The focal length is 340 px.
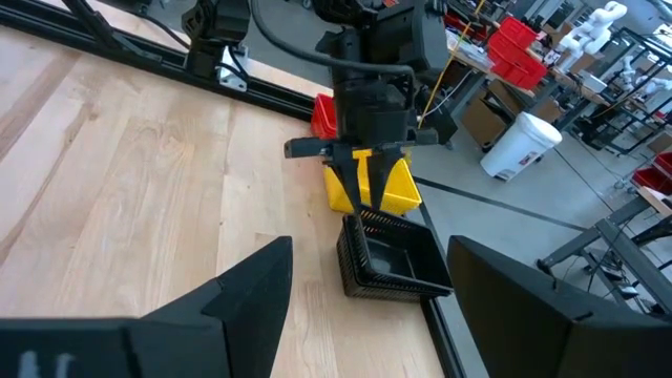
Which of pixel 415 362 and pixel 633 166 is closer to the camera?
pixel 415 362

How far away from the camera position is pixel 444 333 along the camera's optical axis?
468 millimetres

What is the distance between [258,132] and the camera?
0.602 m

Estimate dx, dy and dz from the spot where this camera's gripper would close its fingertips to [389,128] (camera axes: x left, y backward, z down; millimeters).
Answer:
(-39, -223, -79)

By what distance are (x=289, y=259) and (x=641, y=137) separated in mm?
6561

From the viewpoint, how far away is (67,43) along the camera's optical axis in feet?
1.705

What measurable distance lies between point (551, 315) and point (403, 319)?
0.443m

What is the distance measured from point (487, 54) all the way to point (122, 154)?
286.6cm

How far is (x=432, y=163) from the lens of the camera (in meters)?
2.798

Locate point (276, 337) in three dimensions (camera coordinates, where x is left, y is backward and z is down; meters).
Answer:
(0.016, -0.088, 0.038)

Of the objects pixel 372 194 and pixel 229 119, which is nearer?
pixel 372 194

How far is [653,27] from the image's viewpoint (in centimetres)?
378.9

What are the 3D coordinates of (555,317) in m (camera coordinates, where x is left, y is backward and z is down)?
(-0.039, -0.060, 0.023)

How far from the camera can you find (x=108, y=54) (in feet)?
1.775

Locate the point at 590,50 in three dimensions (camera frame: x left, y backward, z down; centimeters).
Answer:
(-223.1, -297.0, -123.7)

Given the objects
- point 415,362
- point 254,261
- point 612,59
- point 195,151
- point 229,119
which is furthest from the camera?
point 612,59

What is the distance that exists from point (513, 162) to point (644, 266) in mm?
1335

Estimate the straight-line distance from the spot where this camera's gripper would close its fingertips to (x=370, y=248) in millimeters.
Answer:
421

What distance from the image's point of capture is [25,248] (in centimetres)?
31.6

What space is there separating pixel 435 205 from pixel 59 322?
8.015 feet

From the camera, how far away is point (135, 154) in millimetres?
446

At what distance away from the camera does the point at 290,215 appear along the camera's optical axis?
50.5 cm

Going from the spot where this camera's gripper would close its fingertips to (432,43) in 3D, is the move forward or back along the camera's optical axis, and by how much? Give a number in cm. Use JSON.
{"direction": "forward", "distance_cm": 21.1}

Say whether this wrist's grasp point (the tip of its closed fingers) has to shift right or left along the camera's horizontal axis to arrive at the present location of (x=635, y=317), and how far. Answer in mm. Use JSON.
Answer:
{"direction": "right", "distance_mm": 41}

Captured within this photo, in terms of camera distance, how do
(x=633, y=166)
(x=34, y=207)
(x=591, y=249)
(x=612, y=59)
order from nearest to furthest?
(x=34, y=207) < (x=591, y=249) < (x=612, y=59) < (x=633, y=166)

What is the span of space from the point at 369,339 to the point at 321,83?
263.9cm

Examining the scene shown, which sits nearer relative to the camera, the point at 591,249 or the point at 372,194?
the point at 372,194
